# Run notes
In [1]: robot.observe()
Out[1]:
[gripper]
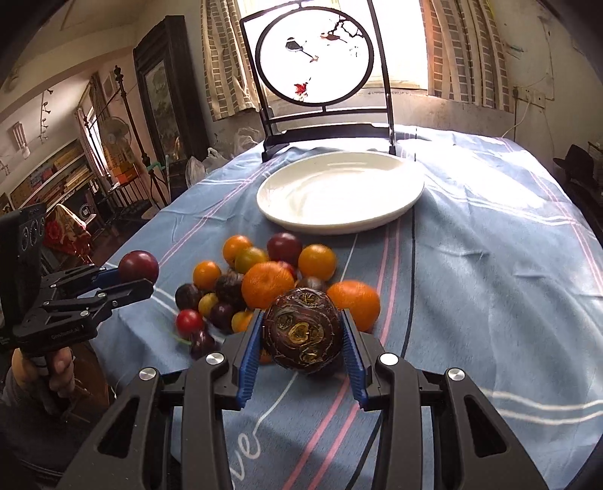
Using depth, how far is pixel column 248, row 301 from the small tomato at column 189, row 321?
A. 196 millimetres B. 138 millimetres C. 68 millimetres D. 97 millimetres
C.

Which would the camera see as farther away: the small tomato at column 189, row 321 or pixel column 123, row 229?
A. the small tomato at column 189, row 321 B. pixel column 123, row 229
B.

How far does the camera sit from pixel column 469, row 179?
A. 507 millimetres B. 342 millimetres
B.

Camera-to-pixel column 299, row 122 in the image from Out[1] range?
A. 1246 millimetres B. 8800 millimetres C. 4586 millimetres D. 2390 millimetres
A.

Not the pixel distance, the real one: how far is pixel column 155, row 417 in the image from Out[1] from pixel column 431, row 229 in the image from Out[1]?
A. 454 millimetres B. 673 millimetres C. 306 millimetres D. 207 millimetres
C.

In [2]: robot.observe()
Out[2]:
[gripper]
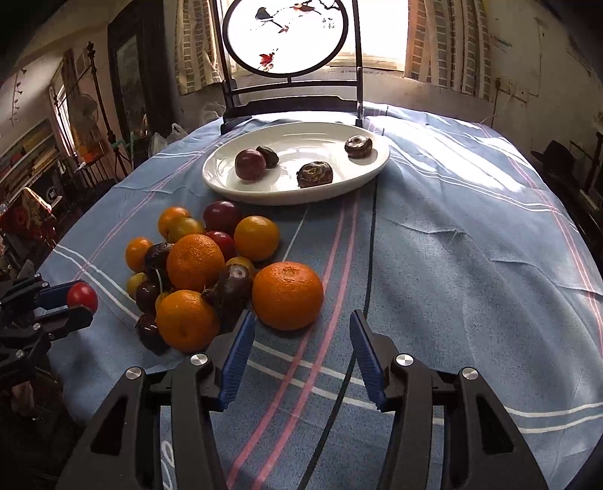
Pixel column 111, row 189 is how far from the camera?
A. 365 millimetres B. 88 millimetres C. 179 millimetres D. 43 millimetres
A.

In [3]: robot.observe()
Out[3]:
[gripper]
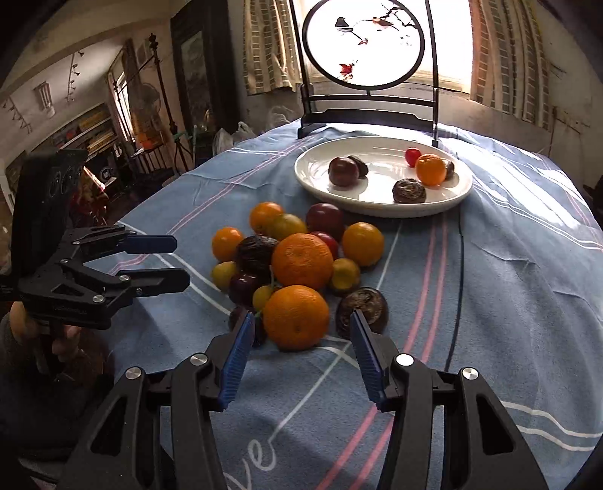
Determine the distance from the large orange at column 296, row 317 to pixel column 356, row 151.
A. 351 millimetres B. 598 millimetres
A.

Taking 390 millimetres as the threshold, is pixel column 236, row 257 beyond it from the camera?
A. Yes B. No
B.

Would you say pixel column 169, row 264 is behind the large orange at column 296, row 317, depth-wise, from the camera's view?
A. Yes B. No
A.

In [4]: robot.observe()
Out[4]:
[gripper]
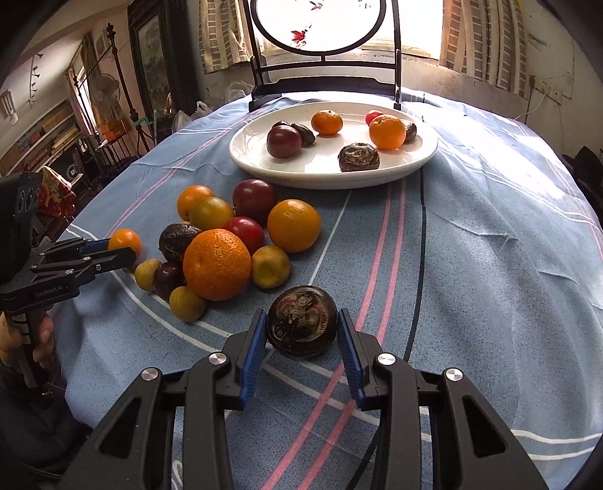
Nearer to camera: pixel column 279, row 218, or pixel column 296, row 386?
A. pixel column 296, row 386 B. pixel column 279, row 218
A.

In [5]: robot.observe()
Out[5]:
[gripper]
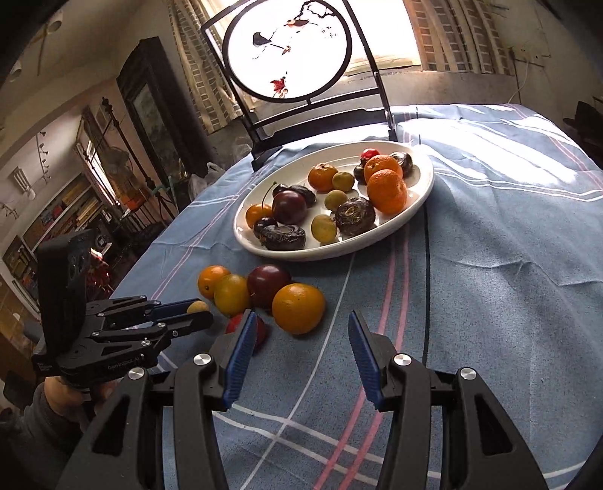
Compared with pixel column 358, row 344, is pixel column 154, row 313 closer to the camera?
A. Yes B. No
B.

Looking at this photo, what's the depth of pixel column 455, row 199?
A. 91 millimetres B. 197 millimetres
B.

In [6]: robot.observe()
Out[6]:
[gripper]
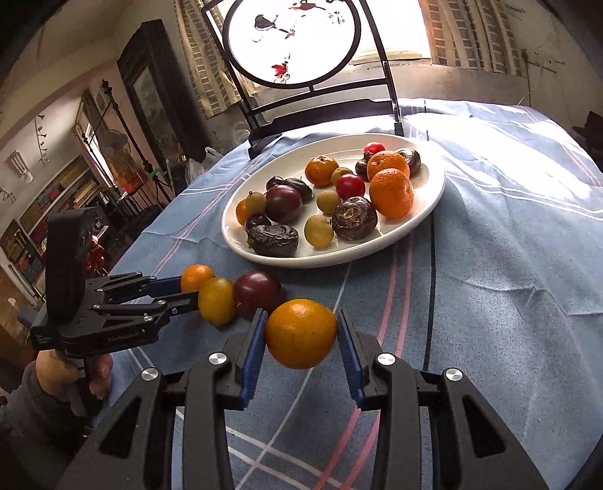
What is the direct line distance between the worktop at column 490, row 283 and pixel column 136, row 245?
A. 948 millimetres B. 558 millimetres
B.

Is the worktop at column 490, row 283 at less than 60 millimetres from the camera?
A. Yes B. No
B.

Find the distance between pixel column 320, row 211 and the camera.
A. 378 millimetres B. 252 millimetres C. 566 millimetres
B.

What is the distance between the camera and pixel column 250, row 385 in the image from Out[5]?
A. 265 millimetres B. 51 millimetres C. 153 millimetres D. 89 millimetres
C.

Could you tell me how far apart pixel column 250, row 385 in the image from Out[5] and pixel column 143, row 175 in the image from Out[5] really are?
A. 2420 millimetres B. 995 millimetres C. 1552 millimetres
A.

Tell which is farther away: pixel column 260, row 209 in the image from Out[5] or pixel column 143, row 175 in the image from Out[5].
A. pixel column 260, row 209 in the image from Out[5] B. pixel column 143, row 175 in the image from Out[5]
B.

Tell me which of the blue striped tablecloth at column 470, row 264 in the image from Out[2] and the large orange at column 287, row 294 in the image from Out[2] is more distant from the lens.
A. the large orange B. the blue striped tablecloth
B.

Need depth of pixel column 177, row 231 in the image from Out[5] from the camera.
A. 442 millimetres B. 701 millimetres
A.

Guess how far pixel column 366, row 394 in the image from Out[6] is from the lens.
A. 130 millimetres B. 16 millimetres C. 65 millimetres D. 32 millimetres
C.

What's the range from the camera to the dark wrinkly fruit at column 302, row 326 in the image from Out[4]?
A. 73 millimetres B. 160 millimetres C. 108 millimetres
C.

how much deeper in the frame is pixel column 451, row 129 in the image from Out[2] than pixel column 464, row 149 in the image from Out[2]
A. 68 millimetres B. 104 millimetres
B.

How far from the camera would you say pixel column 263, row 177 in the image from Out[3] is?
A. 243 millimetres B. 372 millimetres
B.

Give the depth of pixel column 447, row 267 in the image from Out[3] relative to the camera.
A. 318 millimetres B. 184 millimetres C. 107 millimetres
B.

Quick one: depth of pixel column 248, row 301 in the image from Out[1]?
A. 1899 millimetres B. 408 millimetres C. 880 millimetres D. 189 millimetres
D.

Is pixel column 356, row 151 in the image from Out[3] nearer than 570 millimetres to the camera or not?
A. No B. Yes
B.

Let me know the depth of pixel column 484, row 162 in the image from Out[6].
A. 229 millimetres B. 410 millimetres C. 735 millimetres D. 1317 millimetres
A.

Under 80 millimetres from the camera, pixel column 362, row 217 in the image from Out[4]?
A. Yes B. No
B.

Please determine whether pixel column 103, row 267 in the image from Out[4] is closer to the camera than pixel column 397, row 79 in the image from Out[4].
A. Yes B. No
A.

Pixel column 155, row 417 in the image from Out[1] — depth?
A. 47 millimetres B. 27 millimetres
A.

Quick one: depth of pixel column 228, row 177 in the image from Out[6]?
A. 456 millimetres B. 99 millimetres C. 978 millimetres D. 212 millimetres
A.

